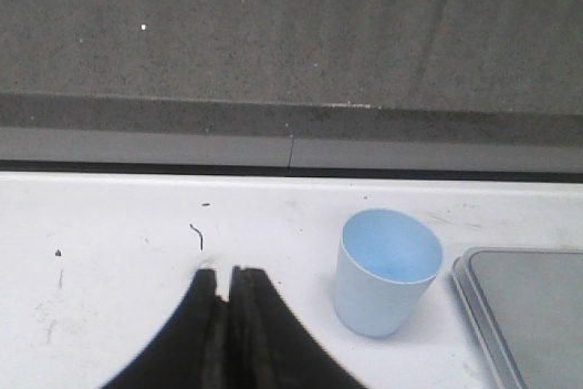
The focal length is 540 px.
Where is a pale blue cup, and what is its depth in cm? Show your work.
Location: (391, 256)
Endpoints: (373, 335), (399, 212)
Span in pixels = √((399 - 373)² + (335 - 212)²) = 126 px
Real span ≈ 10.0 cm
Depth = focal length × real span / span in pixels = 540 × 10.0 / 126 = 42.9 cm
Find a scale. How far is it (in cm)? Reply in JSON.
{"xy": [523, 297], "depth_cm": 42.8}
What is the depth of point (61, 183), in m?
0.554
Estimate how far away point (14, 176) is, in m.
0.557
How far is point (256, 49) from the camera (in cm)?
59.5
